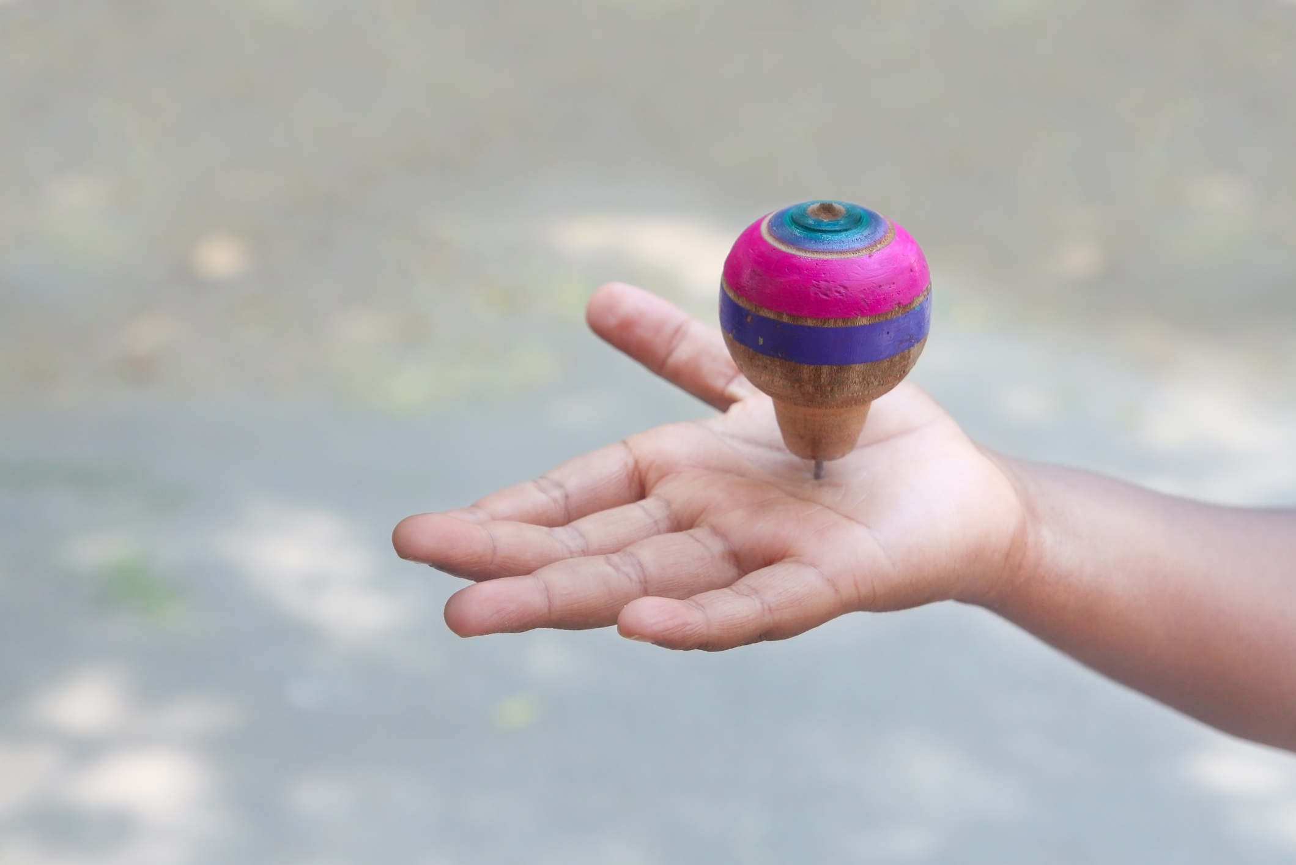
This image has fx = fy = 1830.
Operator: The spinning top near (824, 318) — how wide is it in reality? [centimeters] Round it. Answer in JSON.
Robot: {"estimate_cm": 5}
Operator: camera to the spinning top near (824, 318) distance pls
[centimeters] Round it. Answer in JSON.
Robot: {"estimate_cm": 43}
